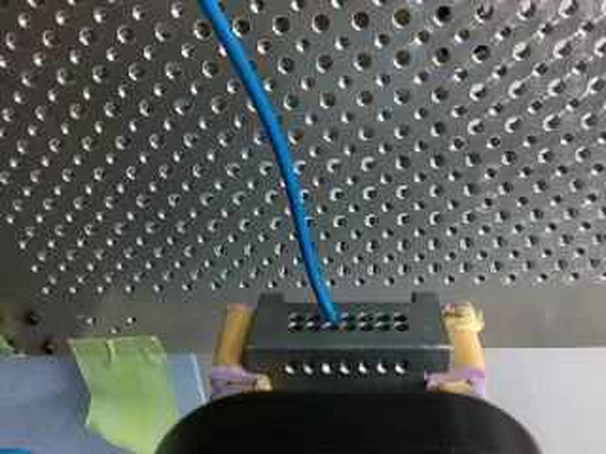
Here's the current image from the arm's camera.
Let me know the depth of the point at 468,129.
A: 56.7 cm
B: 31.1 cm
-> B
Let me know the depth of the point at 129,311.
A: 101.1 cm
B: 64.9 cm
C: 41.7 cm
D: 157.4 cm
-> C
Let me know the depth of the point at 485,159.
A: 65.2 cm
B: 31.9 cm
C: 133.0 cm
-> B
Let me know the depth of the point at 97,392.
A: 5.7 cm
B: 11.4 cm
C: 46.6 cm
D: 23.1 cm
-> C
